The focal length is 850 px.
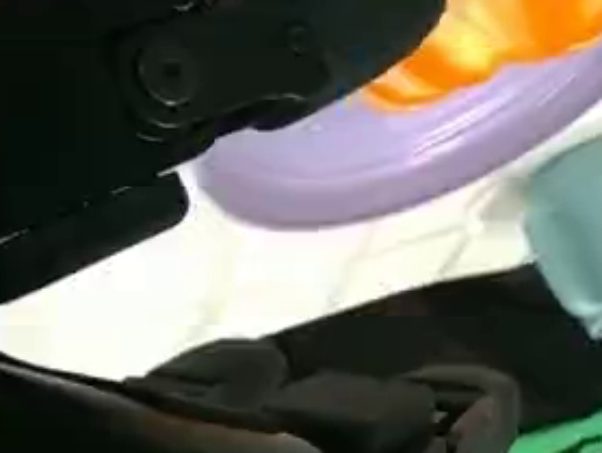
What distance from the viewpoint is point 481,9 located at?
24.7cm

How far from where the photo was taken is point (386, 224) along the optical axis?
0.466 m

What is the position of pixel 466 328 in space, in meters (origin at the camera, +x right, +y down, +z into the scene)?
(0.182, 0.112, 0.920)

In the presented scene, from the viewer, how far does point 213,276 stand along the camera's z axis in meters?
0.436

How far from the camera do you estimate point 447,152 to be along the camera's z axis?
15.04 inches

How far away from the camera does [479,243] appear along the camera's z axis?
0.561 meters

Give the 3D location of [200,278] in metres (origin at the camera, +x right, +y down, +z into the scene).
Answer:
(-0.050, 0.027, 0.432)

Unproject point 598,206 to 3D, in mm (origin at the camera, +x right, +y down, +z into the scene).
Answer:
(163, -11, 457)

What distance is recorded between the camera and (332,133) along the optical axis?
34.4 centimetres

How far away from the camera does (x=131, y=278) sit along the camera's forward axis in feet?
1.317

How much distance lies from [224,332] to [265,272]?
0.069 m

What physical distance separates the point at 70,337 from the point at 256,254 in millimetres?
102

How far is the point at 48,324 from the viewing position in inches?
16.12

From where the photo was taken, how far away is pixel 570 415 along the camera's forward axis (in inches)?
35.60
